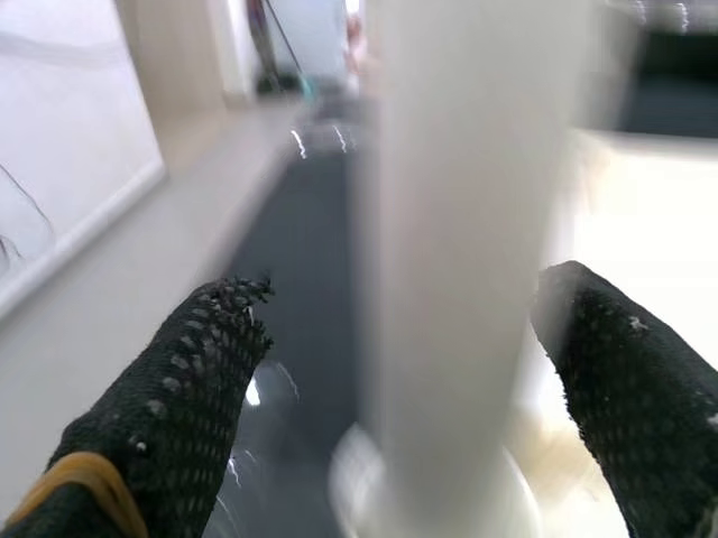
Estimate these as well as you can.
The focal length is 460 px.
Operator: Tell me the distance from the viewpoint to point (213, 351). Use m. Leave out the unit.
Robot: 0.073
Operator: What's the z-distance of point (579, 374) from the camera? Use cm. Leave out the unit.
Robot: 8.1
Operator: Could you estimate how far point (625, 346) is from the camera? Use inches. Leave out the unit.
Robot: 2.8
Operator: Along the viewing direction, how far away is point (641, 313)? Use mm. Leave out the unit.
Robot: 75
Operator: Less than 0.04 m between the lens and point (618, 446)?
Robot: No.
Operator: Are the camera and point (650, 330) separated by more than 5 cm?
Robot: Yes.
